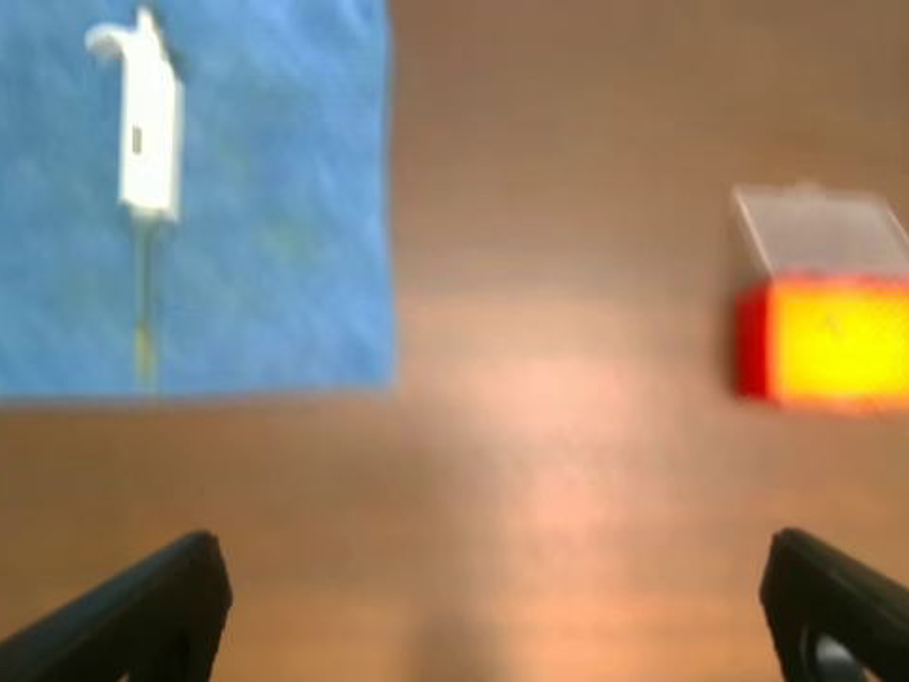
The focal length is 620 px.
The camera sees the blue cloth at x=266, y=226 at a depth of 453 mm.
The sideways correction needed to align the end effector with the blue cloth is 182 mm to the left.
